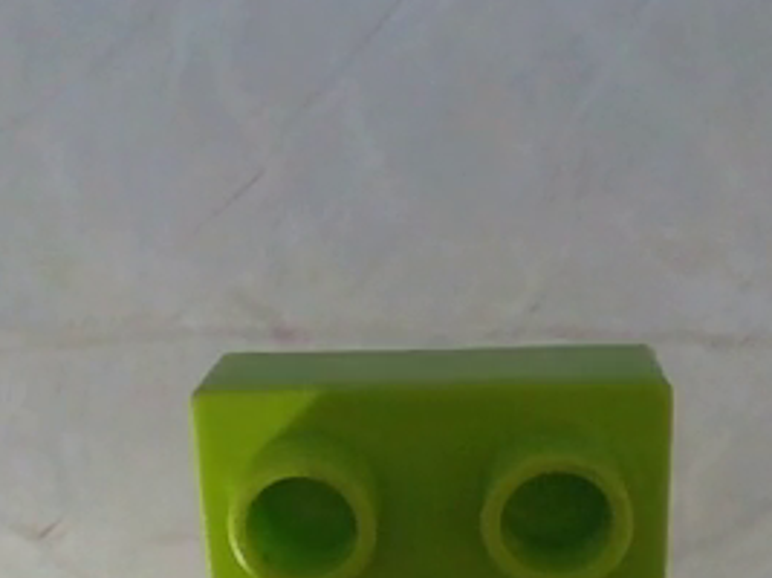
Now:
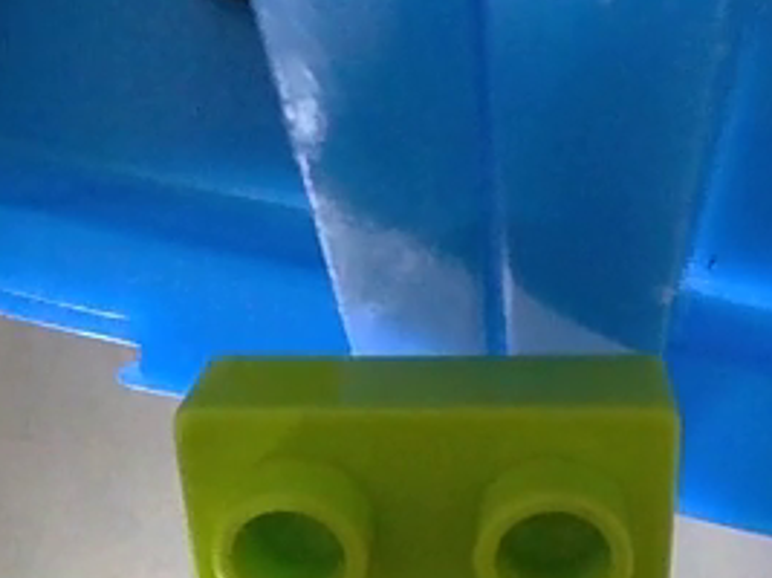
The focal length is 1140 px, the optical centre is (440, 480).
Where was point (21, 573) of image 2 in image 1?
out of view
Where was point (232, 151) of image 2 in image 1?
out of view
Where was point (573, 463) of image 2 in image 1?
moved
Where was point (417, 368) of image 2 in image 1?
moved
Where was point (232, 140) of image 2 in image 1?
out of view
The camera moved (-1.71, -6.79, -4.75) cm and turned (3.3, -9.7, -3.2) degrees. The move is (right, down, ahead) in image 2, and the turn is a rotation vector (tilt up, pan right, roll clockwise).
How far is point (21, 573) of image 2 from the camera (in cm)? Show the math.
Match in image 1: out of view, so can't triangulate
Depth ≈ 18.8 cm
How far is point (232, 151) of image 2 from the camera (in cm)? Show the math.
Match in image 1: out of view, so can't triangulate
Depth ≈ 16.0 cm
